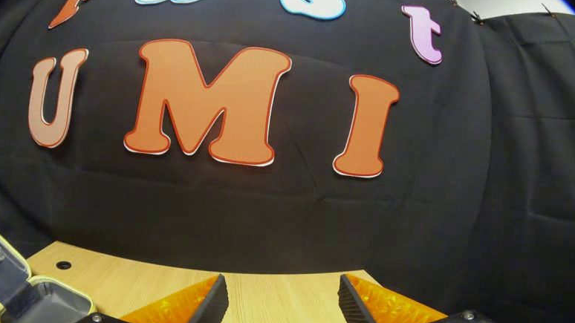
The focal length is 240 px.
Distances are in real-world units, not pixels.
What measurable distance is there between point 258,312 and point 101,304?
15.38 inches

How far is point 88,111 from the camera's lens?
1.397 ft

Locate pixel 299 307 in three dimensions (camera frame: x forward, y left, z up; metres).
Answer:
(0.490, -0.032, -0.409)

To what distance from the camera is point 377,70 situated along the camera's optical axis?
1.877 ft

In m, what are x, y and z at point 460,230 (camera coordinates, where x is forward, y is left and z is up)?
(0.743, -0.707, -0.300)

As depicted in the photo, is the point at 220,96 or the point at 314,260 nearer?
the point at 220,96

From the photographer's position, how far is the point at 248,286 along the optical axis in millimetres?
564

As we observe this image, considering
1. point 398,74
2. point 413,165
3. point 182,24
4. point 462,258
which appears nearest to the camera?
point 182,24

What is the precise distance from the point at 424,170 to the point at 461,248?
1.652 ft

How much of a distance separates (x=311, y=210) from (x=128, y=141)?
0.495m

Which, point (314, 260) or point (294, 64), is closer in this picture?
point (294, 64)

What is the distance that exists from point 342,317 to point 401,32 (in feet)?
2.992

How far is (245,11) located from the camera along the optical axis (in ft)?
1.540

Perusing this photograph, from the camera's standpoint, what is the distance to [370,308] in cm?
9.2

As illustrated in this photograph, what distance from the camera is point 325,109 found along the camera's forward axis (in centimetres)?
55.7

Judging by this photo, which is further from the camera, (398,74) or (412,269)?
(412,269)

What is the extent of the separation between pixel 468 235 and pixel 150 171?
1161 millimetres

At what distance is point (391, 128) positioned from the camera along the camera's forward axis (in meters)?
0.609

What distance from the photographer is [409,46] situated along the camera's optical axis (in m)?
0.585

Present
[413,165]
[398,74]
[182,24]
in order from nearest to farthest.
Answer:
[182,24] → [398,74] → [413,165]

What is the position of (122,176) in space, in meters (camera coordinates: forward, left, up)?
(0.482, 0.402, -0.034)

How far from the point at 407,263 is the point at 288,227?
0.509 metres

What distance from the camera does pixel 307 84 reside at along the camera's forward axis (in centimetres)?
53.6
